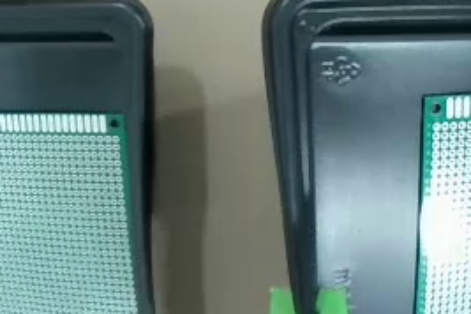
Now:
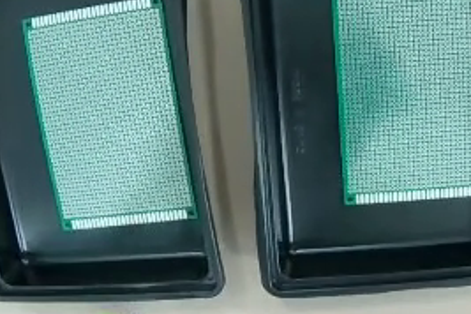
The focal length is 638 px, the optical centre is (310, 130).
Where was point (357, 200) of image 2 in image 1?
out of view
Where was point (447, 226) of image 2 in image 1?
out of view
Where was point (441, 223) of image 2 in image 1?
out of view
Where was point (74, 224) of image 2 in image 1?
out of view
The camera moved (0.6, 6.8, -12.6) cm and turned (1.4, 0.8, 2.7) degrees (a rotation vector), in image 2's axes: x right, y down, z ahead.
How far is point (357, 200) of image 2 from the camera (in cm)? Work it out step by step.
Match in image 1: out of view, so can't triangulate
Depth by eye: about 33.6 cm
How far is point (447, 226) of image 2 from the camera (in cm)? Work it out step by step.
Match in image 1: out of view, so can't triangulate
Depth by eye: about 33.9 cm
